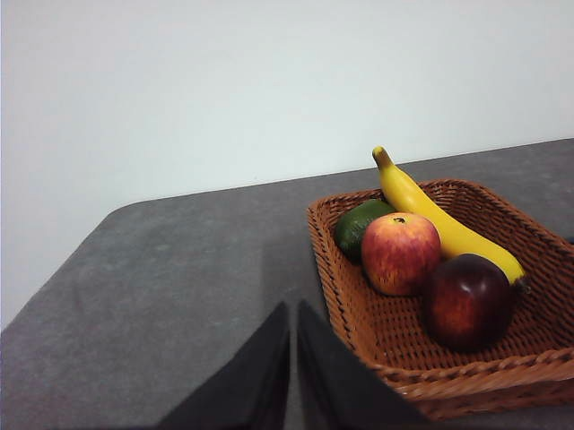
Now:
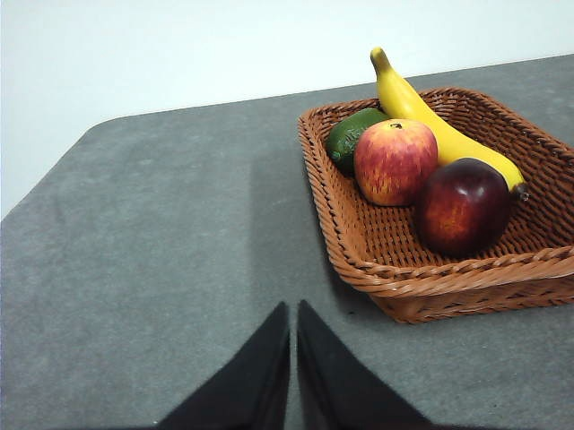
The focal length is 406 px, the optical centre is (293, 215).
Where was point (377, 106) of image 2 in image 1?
[380, 196]
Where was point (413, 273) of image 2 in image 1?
[421, 376]
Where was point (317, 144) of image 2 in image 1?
[325, 235]
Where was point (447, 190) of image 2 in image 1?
[451, 286]
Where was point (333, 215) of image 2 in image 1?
[342, 311]
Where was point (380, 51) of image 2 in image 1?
[382, 150]
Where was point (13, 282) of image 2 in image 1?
[30, 374]
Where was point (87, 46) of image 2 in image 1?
[113, 139]
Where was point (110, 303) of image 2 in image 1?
[124, 398]
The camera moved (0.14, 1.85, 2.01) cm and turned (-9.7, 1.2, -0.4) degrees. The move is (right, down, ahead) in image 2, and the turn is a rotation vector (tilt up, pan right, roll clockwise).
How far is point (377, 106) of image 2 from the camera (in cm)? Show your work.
Match in image 1: (380, 196)
Lens distortion: small
Corrected for the turn = (380, 196) rotated by (9.7, -1.2, 0.4) degrees = (373, 127)
Disparity in y = 127 - 106 = 21 px
Pixels from centre = 127 - 215 = -88 px
Depth = (focal length × move down - pixels from centre × move ahead) / disparity = (406 × 1.85 - (-88) × 2.01) / 21 = (751.1 - (-176.88)) / 21 = 927.98 / 21 = 44.2 cm
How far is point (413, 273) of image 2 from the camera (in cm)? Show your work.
Match in image 1: (421, 376)
Lens distortion: small
Corrected for the turn = (421, 376) rotated by (9.7, -1.2, 0.4) degrees = (405, 301)
Disparity in y = 301 - 273 = 28 px
Pixels from centre = 301 - 215 = 86 px
Depth = (focal length × move down - pixels from centre × move ahead) / disparity = (406 × 1.85 - 86 × 2.01) / 28 = (751.1 - 172.86) / 28 = 578.24 / 28 = 20.7 cm
